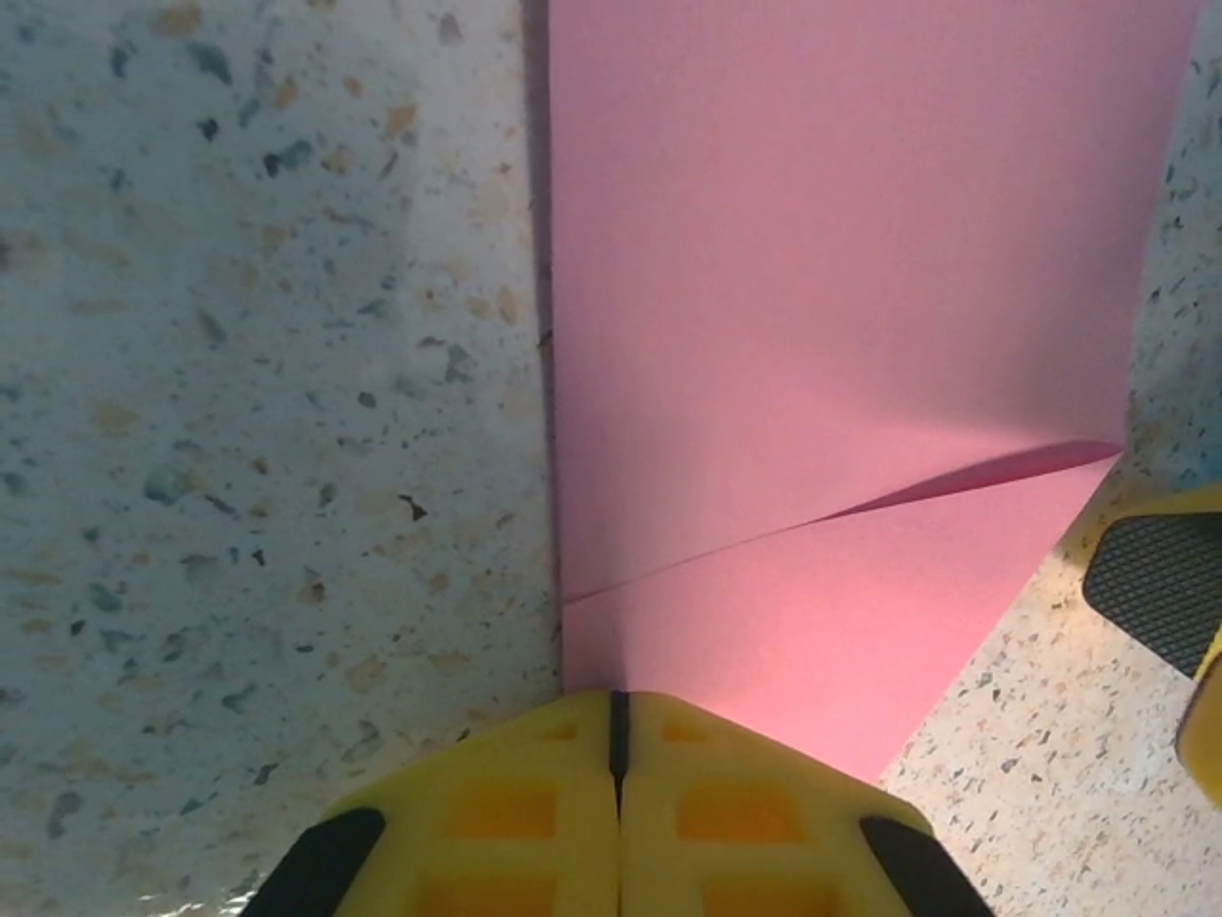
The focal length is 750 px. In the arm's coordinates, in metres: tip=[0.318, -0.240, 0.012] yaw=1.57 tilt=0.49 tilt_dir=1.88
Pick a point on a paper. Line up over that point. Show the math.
Paper: pixel (850, 220)
Where the gripper would land: (612, 719)
Offset right in the image: about 0.030 m
Offset up in the image: about 0.061 m
Image right, in the arm's axes = (cos(yaw), sin(yaw)) = (cos(1.57), sin(1.57)) = (0.001, 1.000)
Image up, in the arm's axes = (-sin(yaw), cos(yaw)) = (-1.000, 0.001)
Move = offset right * image right + offset up * image up = 0.030 * (0.001, 1.000) + 0.061 * (-1.000, 0.001) = (-0.061, 0.030) m
Target = tip + move = (0.318, -0.240) + (-0.061, 0.030) = (0.257, -0.210) m
Distance to move = sqrt((-0.061)^2 + 0.030^2) = 0.068 m
Lined up before the move (within 0.02 m)? 0.068 >= 0.02, so no
